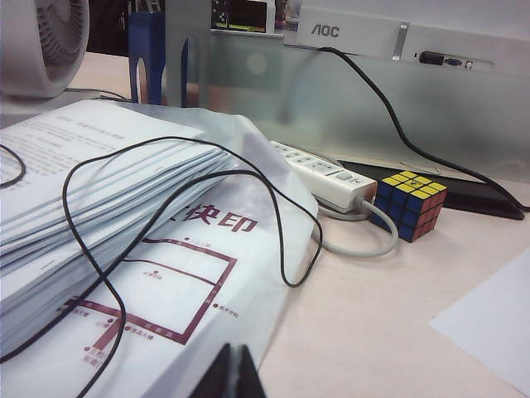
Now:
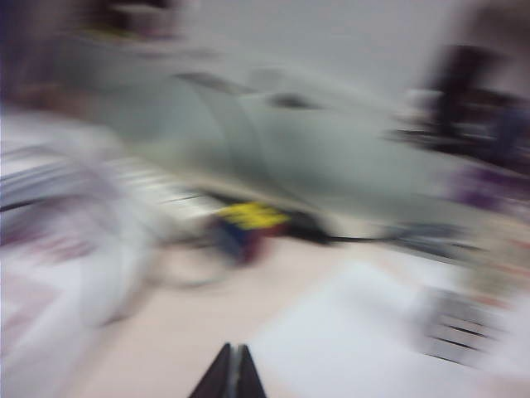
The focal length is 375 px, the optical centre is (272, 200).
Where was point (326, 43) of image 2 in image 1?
out of view
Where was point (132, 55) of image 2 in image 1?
[268, 39]
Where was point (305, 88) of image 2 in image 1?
[453, 39]
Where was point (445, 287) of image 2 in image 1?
out of view
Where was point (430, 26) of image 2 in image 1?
out of view
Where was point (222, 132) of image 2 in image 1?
[360, 103]
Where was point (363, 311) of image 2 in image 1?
out of view
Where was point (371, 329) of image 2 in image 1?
out of view
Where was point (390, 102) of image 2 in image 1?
out of view
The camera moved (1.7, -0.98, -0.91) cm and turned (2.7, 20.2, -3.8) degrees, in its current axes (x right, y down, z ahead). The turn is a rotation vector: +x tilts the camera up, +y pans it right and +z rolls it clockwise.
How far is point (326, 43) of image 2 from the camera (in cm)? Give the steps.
Same point in image 1: out of view, so can't triangulate
Depth ~ 76.2 cm
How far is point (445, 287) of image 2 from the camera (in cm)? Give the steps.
Same point in image 1: out of view, so can't triangulate
Depth ~ 59.2 cm
